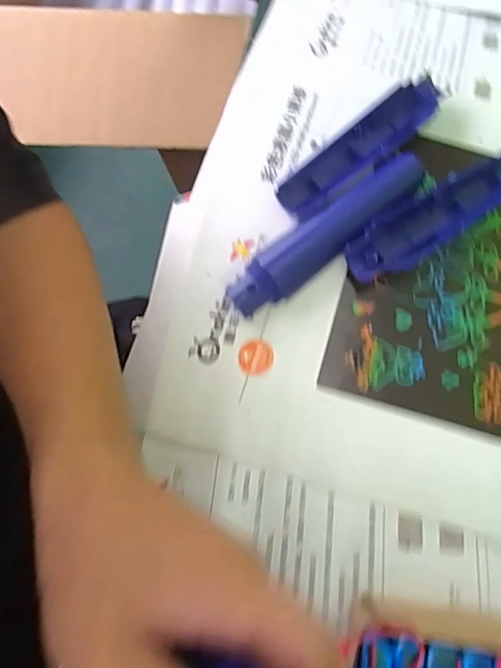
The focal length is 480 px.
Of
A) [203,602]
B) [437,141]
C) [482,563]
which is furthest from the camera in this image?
[437,141]

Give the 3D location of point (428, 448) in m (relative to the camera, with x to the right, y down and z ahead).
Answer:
(0.114, 0.067, 0.316)

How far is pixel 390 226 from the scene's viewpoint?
1.078 feet

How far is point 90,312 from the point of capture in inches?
11.52

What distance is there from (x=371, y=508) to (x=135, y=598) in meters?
0.155

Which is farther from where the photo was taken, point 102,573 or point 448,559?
point 448,559

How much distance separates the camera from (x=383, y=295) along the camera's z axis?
0.333 m

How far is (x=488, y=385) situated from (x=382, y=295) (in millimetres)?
90

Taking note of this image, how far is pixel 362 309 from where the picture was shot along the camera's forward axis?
1.091ft

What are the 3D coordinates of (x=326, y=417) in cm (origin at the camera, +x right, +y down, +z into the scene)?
(5.1, 4.8, 32.4)

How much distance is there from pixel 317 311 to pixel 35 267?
0.570ft

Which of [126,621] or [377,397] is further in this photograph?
[377,397]

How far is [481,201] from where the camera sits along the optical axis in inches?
12.96

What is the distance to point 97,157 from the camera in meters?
0.992

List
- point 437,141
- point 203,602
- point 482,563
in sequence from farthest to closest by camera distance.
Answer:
point 437,141 > point 482,563 > point 203,602

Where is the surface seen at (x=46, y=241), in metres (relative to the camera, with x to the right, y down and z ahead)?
(-0.115, -0.058, 0.293)

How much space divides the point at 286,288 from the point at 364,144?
0.423 feet

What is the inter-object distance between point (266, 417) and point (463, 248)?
0.182 meters

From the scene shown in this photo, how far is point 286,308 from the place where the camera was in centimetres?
33.5

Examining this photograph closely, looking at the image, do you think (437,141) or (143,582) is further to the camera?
(437,141)

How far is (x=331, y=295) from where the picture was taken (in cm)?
33.5

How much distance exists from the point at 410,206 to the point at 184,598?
258 mm

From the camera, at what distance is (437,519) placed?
0.311 metres
